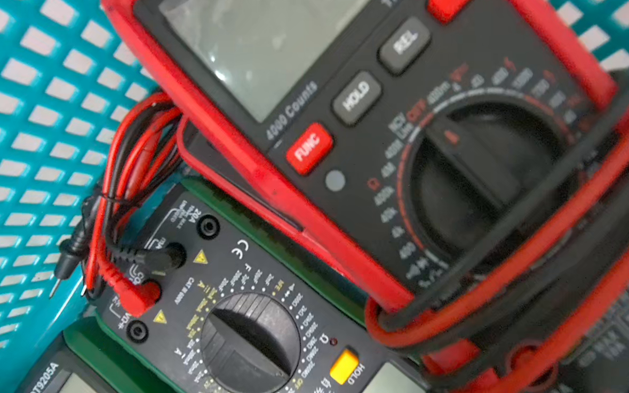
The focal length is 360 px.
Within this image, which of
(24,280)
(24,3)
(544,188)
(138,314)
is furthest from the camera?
(24,280)

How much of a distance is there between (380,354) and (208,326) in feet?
0.247

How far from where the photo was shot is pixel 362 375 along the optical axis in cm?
15.2

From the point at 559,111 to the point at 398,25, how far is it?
0.136ft

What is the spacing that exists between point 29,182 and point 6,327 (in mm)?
84

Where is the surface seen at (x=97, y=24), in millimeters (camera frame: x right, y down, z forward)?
(-76, -56, 128)

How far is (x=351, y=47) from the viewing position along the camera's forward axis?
0.087 meters

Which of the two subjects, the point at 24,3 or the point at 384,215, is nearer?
the point at 384,215

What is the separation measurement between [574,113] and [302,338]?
0.396 feet

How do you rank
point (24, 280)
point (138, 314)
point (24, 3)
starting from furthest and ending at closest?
point (24, 280) > point (138, 314) > point (24, 3)

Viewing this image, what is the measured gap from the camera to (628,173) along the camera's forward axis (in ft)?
0.250

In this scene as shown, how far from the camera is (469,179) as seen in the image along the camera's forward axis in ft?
0.264

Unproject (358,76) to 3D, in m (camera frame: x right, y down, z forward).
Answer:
(0.010, -0.026, 0.086)

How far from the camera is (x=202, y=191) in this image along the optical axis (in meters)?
0.155

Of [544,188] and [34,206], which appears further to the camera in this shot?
[34,206]

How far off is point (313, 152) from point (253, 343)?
100 mm

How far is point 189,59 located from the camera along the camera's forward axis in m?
0.092

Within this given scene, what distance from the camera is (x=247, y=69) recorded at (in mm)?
90

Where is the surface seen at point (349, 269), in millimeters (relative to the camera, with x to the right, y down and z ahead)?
(8, 16, 85)

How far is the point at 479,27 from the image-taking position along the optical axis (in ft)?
0.277

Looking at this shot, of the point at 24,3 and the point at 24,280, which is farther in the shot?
the point at 24,280

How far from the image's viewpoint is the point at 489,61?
84mm

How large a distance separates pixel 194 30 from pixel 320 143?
0.138ft
